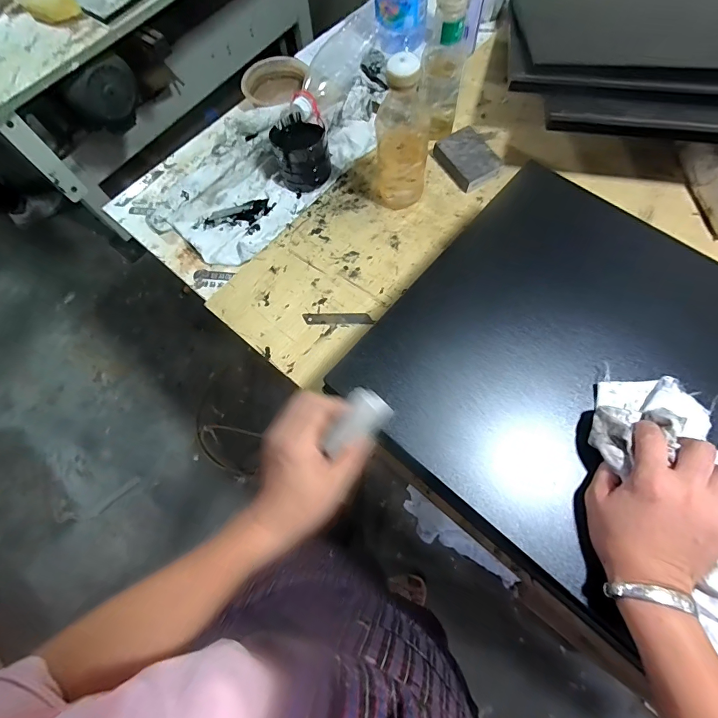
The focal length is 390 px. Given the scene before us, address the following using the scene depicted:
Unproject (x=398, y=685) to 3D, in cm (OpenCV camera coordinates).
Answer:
(2.8, 23.8, 28.0)

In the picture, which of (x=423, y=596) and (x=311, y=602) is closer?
(x=311, y=602)

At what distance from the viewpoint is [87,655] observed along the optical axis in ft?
0.944

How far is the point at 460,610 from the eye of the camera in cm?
120.8

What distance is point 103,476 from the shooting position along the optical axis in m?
1.539

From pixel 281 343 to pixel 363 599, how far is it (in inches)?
13.32

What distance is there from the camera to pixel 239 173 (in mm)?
689

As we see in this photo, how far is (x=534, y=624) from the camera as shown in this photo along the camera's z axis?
1.159 meters

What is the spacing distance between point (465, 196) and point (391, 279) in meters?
0.197

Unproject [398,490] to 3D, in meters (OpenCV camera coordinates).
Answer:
(0.130, 0.436, 1.282)

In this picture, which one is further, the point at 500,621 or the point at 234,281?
the point at 500,621

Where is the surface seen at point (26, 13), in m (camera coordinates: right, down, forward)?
(-0.745, -0.774, 0.863)

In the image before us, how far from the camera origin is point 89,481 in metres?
1.531

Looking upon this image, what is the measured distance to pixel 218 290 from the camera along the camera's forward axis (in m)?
0.600

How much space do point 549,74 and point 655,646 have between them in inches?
27.43

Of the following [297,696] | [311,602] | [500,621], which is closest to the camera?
[297,696]

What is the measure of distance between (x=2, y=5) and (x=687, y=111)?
1376 millimetres

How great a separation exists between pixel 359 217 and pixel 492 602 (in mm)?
1220

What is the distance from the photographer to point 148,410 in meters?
1.572

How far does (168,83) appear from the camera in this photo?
1.333 metres

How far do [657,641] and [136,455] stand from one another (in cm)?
171.0

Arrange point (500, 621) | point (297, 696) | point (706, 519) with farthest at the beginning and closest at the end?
point (500, 621) > point (706, 519) > point (297, 696)

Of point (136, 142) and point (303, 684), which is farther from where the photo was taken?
point (136, 142)
